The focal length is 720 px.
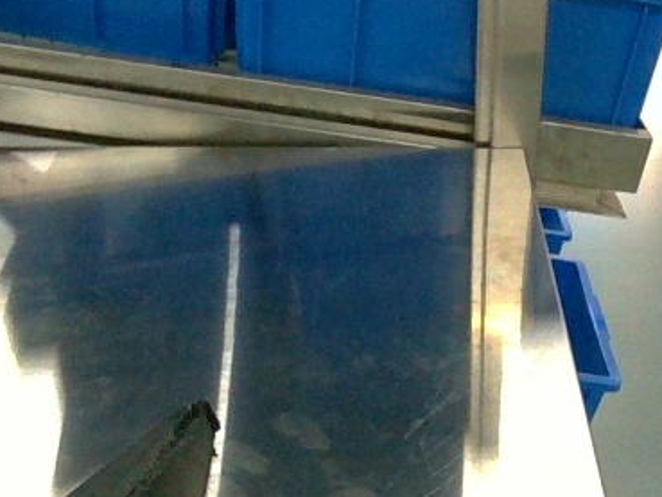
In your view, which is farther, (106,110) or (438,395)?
(106,110)

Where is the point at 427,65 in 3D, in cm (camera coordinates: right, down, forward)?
(10.6, -20.0, 78.3)

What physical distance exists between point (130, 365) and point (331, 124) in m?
0.403

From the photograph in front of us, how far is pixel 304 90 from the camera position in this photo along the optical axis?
0.795 meters

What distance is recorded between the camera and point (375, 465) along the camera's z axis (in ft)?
1.208

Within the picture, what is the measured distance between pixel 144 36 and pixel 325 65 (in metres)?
0.224

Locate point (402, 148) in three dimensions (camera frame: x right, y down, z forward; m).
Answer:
(0.075, -0.104, 0.747)

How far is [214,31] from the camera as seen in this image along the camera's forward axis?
869 mm

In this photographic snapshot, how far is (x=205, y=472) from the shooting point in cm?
10.5

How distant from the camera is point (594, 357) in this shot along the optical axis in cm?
111.3

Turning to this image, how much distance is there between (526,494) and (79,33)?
0.763 m

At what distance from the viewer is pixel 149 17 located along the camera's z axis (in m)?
0.863

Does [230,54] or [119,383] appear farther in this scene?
[230,54]

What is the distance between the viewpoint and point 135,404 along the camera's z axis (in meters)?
0.427

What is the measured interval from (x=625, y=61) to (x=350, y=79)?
30.0 centimetres

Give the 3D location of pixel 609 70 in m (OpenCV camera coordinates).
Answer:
(0.302, -0.195, 0.756)

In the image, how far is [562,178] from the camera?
797 millimetres

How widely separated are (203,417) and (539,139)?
663 millimetres

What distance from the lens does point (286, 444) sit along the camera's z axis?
388mm

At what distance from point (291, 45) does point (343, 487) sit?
560 millimetres
